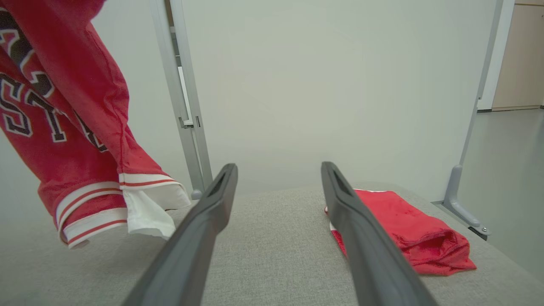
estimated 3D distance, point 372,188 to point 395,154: 0.377 meters.
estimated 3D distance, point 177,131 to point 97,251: 0.426 meters.
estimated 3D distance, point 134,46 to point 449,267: 0.822 meters.
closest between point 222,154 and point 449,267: Point 449,267.
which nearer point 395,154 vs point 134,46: Point 134,46.
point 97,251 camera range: 0.309 meters.
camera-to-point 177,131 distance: 0.675 meters.
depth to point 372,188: 0.464 meters.
